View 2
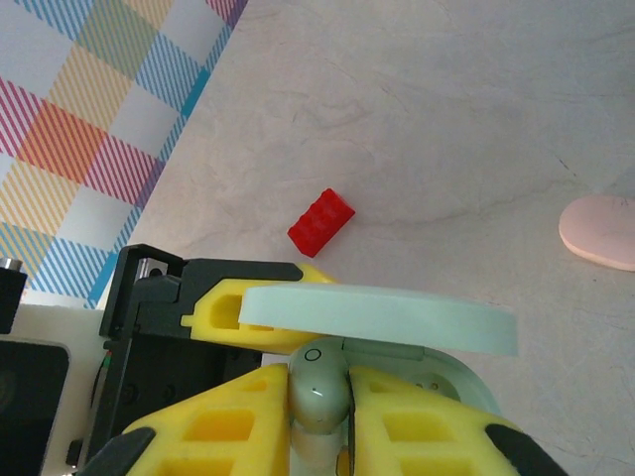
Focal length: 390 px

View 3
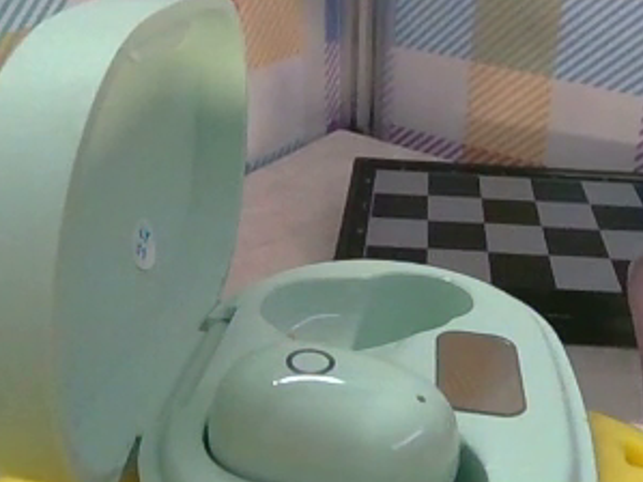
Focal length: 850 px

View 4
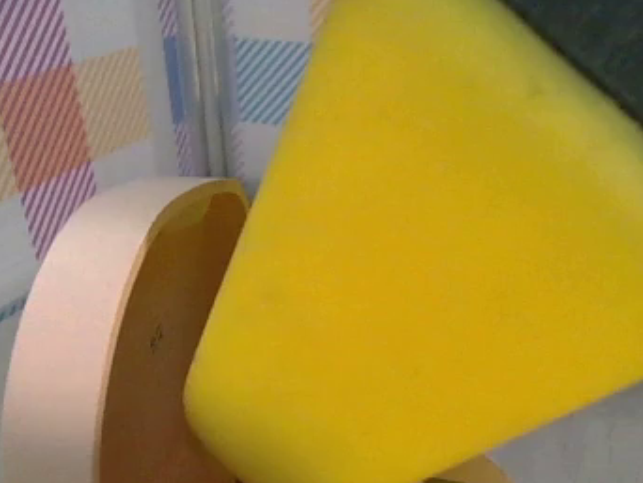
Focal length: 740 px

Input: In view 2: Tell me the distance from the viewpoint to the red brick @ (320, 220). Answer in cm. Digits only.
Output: 37.4
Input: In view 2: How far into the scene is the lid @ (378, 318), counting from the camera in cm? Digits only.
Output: 6.7
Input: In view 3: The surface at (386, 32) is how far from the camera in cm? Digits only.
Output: 86.5
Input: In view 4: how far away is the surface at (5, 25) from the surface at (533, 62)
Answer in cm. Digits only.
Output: 62.9
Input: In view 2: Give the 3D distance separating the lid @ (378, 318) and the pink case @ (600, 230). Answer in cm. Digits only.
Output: 24.3
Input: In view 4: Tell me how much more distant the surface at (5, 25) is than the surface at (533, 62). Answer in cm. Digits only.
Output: 55.3
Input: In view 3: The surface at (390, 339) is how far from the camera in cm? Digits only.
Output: 10.4
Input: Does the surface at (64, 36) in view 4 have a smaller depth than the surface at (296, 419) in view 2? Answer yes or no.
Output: no
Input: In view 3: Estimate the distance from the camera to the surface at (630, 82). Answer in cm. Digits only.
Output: 73.1
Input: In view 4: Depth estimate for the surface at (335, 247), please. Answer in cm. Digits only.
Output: 4.6
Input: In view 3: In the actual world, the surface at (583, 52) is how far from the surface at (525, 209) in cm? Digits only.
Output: 22.4
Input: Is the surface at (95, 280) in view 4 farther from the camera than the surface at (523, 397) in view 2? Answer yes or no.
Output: no
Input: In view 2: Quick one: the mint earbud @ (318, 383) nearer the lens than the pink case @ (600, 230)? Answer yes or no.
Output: yes
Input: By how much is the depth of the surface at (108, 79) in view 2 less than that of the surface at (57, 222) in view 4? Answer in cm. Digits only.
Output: 10.5
